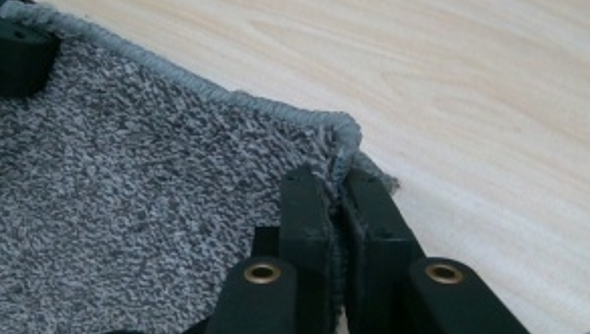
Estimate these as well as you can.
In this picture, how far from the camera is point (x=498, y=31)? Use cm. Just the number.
20.9
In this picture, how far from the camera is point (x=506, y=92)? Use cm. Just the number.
19.4
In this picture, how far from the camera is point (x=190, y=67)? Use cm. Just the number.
21.5
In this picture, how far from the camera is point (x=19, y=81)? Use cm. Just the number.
11.0
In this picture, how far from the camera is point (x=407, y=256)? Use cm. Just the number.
7.5
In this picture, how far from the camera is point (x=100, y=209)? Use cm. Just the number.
12.0
